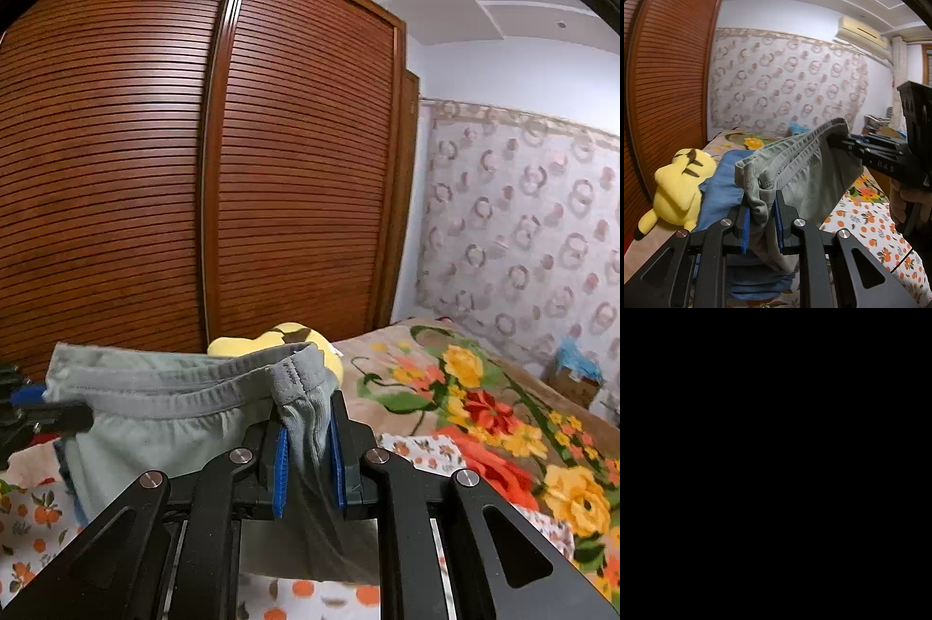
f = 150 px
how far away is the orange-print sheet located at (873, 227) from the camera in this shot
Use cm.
31
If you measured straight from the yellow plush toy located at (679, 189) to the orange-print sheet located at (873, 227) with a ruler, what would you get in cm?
62
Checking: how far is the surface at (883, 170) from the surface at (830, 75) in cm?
207
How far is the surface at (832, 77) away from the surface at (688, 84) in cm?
181
